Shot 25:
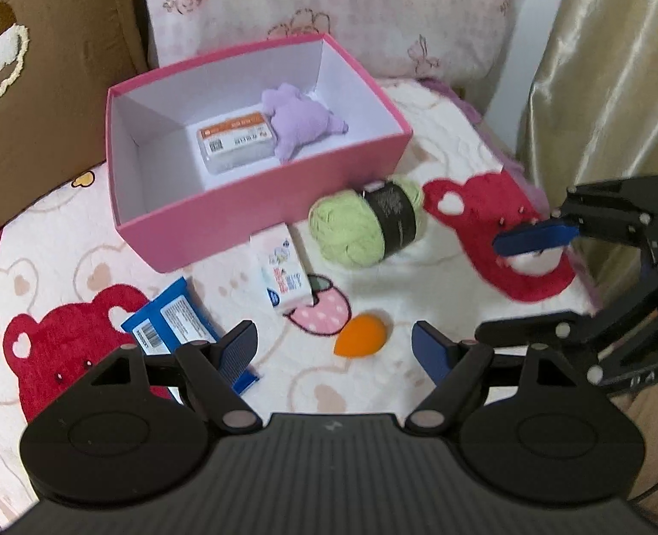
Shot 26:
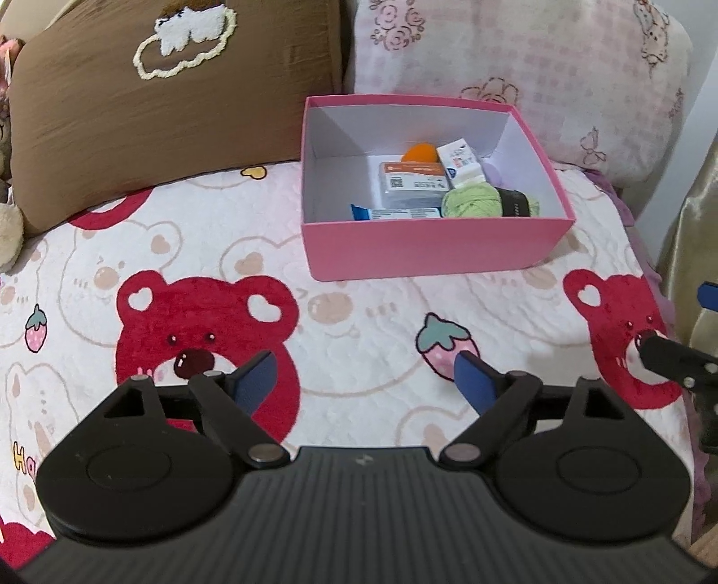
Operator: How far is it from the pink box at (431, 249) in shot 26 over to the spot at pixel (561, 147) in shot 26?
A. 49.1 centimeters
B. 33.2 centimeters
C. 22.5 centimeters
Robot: B.
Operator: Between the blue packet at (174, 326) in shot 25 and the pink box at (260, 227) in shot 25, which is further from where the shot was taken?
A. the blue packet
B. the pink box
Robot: B.
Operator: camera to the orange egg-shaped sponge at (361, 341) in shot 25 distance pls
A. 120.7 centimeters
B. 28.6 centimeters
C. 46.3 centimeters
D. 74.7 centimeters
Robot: B.
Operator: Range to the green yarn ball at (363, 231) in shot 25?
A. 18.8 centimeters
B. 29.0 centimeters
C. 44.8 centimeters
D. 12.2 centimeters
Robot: B.
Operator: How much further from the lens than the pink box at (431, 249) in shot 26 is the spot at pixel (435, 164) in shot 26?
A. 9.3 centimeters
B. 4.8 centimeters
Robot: A.
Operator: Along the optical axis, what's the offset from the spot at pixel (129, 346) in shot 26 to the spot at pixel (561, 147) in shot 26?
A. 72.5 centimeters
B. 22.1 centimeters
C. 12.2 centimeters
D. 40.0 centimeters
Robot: C.
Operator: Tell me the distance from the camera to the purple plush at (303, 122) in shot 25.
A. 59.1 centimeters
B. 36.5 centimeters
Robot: B.
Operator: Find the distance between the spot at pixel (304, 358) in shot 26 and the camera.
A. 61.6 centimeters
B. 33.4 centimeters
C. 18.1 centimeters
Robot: B.
